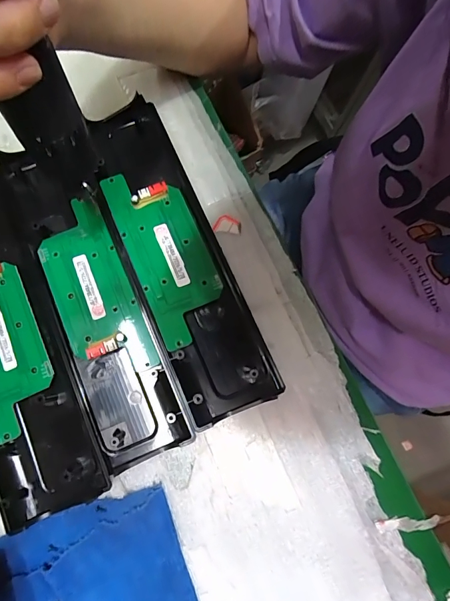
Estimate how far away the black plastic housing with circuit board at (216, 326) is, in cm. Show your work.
Endpoints: (121, 111), (242, 410)
Physical size ≈ 23.6 cm
Size in the image = √((242 − 121)² + (410 − 111)²) = 323 px
Focal length ≈ 370 px
Depth = focal length × physical size / size in the image = 370 × 23.6 / 323 = 27.0 cm
